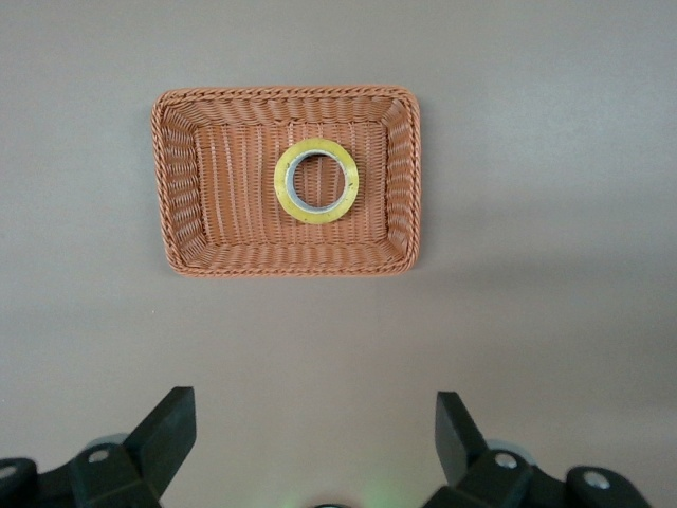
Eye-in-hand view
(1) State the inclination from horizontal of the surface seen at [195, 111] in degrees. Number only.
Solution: 64
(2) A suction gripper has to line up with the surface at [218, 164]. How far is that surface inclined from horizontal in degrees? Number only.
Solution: 1
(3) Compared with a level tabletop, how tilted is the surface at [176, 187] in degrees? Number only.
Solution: 69
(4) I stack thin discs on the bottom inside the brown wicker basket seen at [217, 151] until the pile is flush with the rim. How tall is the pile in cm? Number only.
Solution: 6.0
